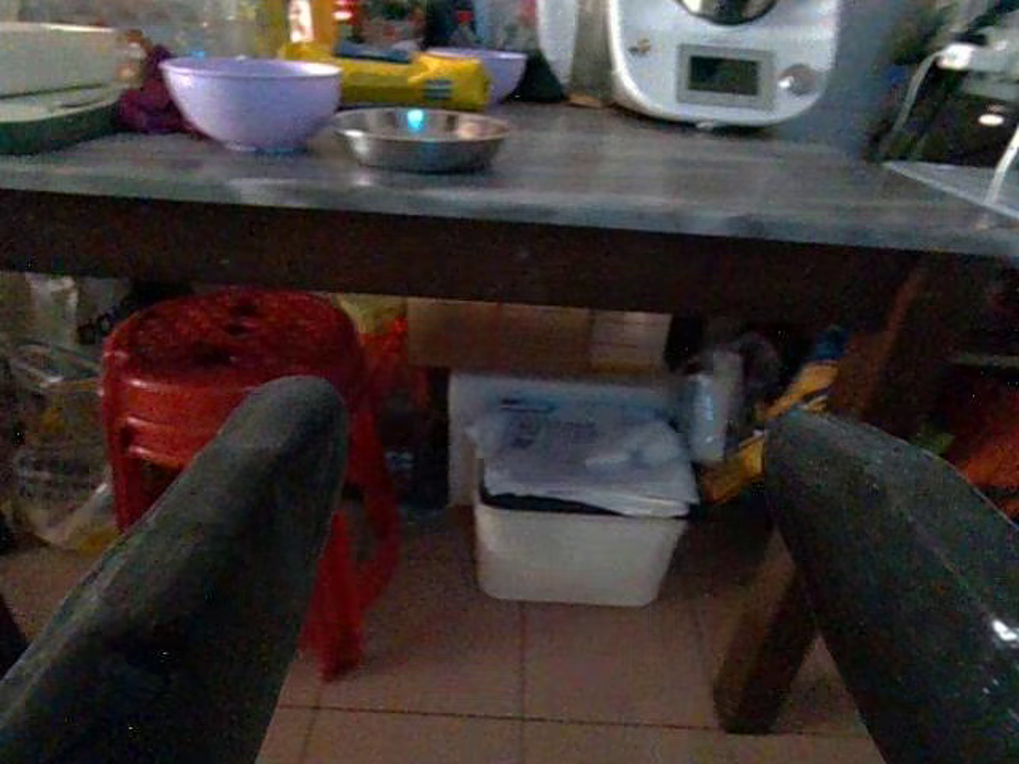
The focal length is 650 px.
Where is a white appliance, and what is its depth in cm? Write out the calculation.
Position in the image: (717, 62)
Opposite edges: (613, 62), (833, 62)
Span in the image = 833 - 613 = 220 px
Actual span ~ 27.8 cm
Distance = focal length * actual span / span in the image = 650 * 27.8 / 220 = 82.1 cm
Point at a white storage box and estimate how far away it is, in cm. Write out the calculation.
Position in the image: (535, 556)
Opposite edges: (476, 546), (668, 567)
Span in the image = sqrt((668 - 476)**2 + (567 - 546)**2) = 193 px
Actual span ~ 29.4 cm
Distance = focal length * actual span / span in the image = 650 * 29.4 / 193 = 99.0 cm
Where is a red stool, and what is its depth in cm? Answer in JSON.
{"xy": [182, 362], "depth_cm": 73.5}
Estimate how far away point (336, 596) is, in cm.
84.0
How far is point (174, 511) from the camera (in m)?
0.07
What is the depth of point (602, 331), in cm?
107.8
